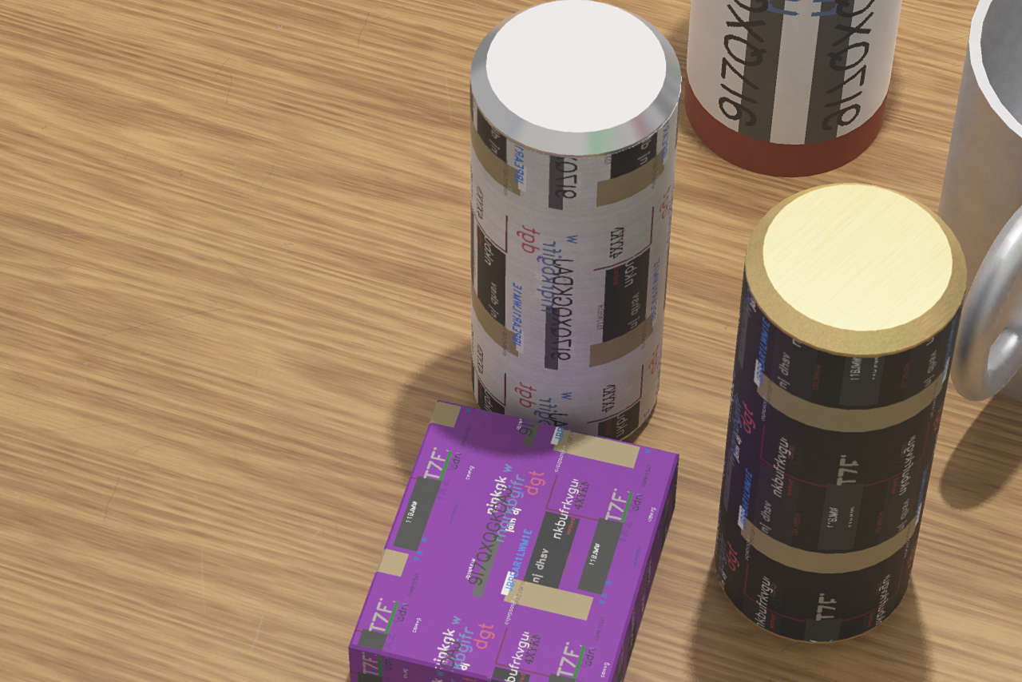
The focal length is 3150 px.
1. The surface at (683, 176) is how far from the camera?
0.942m.
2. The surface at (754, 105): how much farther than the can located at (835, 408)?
0.166m.
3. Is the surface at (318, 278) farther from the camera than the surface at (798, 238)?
Yes.
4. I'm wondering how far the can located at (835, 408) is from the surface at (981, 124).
0.118m.
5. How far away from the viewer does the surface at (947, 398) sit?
0.892m.
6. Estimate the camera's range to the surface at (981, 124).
0.834m.
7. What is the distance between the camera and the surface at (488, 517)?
0.833m.
